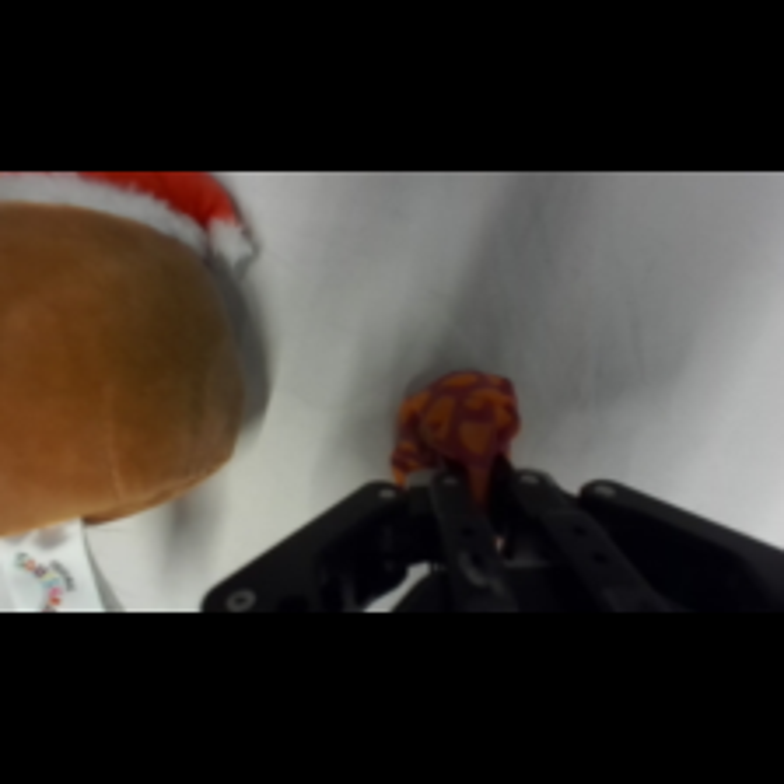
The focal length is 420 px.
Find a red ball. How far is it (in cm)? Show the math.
Location: (460, 418)
Edge pixels: (397, 417), (510, 442)
Size in pixels = sqrt((510 - 397)^2 + (442 - 417)^2) = 116 px
Physical size ≈ 4.2 cm
Distance = focal length * physical size / size in pixels = 420 * 4.2 / 116 = 15.2 cm
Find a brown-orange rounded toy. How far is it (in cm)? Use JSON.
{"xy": [106, 369], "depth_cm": 10.6}
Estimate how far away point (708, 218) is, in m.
0.165
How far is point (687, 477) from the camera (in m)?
0.187
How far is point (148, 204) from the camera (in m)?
0.123
